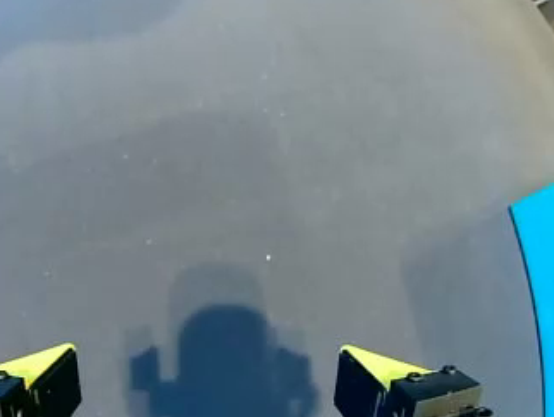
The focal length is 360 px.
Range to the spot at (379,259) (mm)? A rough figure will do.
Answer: 272
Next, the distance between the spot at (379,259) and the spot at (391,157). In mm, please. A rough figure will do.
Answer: 86
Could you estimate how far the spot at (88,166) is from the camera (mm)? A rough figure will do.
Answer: 253
